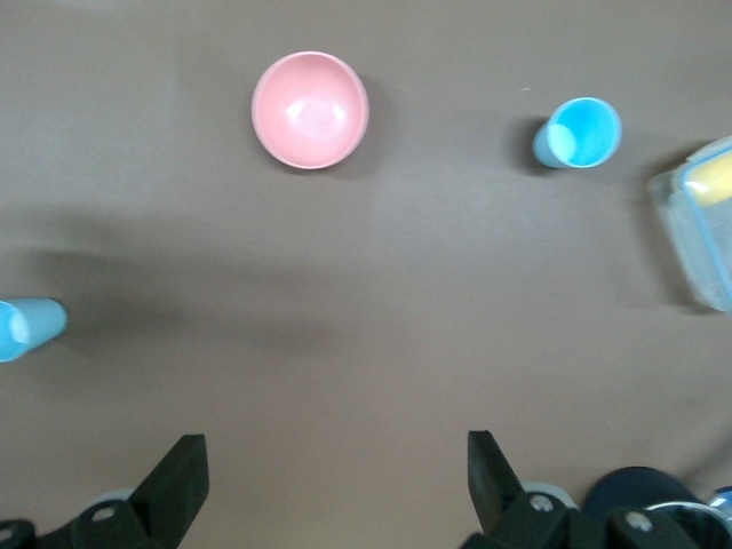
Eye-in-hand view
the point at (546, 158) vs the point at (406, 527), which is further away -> point at (406, 527)
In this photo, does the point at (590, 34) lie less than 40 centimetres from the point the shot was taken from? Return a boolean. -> False
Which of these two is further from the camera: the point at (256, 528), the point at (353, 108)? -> point at (256, 528)
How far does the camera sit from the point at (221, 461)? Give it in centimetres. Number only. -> 63.9
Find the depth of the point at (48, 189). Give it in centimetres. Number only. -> 59.7
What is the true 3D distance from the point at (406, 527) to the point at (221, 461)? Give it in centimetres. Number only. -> 28.7
